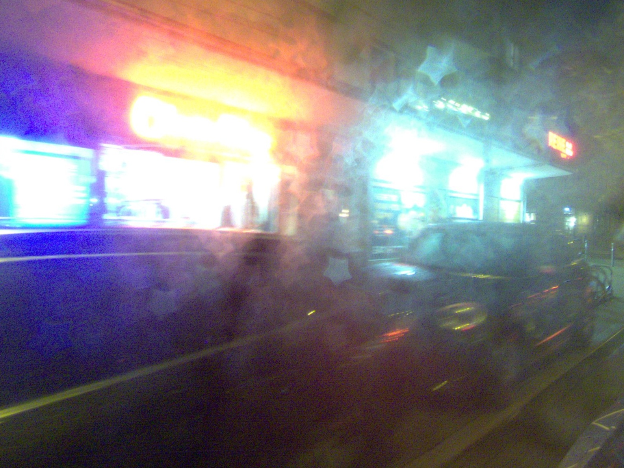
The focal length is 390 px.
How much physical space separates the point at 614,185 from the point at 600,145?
693 cm

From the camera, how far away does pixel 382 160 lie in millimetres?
10763

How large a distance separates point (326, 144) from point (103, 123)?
4968mm

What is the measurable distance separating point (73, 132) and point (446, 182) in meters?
10.9

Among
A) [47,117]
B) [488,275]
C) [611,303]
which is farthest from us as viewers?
[611,303]

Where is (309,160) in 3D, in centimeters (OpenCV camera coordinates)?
(-6, -162, 896)

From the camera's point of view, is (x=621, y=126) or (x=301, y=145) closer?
(x=301, y=145)

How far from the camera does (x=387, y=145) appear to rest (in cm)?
1080

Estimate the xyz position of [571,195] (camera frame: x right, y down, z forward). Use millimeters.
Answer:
(25104, -3609, 39340)

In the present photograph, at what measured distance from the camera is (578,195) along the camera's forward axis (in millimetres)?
39213

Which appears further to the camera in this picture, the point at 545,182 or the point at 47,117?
the point at 545,182

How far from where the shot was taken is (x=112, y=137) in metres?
6.20

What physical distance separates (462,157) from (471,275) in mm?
10003

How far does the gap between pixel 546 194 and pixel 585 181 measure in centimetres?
341

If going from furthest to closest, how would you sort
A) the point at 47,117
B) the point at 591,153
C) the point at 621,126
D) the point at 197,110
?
the point at 621,126 > the point at 591,153 > the point at 47,117 > the point at 197,110

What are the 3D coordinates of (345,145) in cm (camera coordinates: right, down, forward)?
(83, -214, 982)

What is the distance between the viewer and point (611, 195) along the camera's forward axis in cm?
4305

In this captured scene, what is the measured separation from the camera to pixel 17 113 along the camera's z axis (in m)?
5.19

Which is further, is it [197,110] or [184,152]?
[184,152]

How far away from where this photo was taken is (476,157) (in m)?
13.1

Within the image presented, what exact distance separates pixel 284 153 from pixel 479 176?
9211mm

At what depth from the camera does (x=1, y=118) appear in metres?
5.08

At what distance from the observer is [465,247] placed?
5.47 metres
